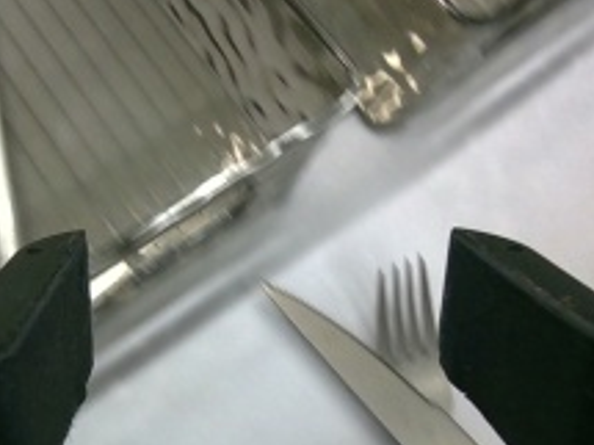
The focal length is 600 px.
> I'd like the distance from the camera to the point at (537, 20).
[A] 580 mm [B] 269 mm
B
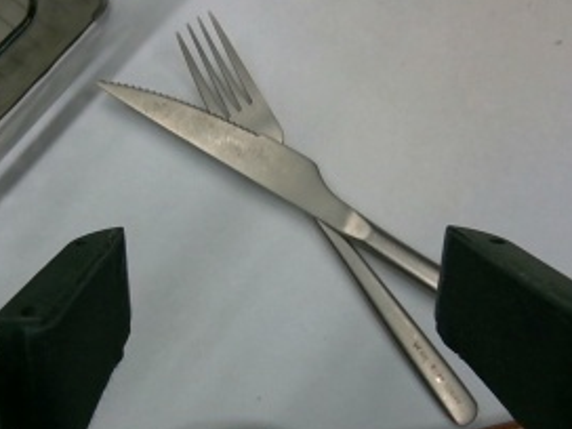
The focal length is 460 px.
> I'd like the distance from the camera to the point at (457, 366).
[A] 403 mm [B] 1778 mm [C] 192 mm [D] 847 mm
C
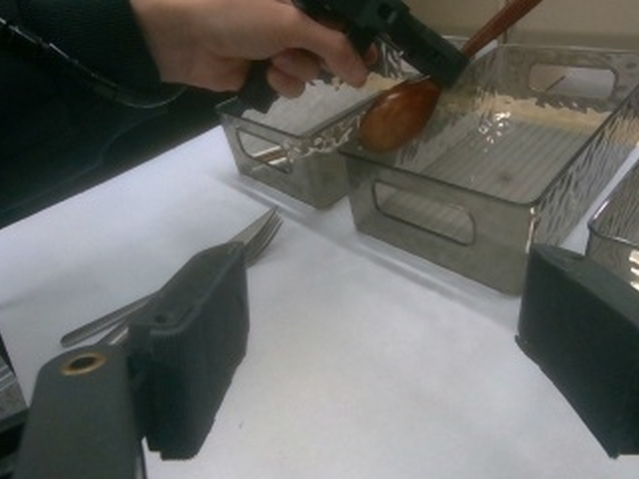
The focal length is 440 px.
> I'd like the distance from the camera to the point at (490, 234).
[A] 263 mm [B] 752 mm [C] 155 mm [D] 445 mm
A
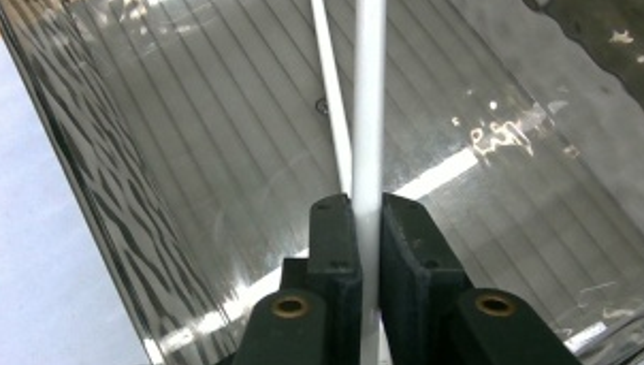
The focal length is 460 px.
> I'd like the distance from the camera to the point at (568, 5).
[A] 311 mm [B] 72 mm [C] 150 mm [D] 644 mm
C
